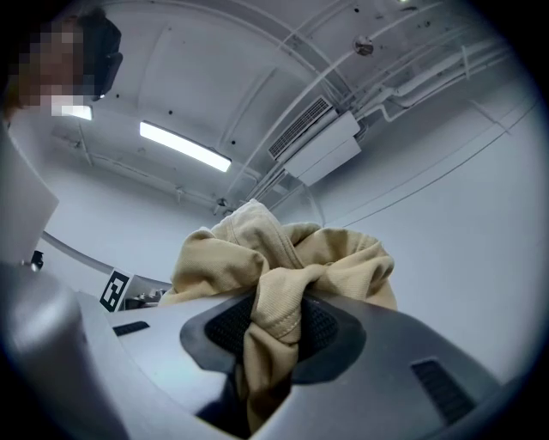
**Question:** Q: distance between pixel (355, 212) and pixel (259, 169), in feet? A rough figure will do. Just the number.
**Answer:** 5

**Question:** Camera distance of pixel (343, 223), in feet? A rough figure will do. Just the number.
**Answer:** 5

**Question:** Tell me how far into the scene pixel (161, 227) sits, measured from the camera. Measure in feet. A rough figure will do. Just the number.
**Answer:** 6

**Question:** How far off is pixel (259, 169) from whoever took this picture, in feet? A rough figure will do. Just the number.
**Answer:** 7

**Question:** Depth estimate for pixel (324, 132), please. Measure in feet. A rough figure will do. Just the number.
**Answer:** 4

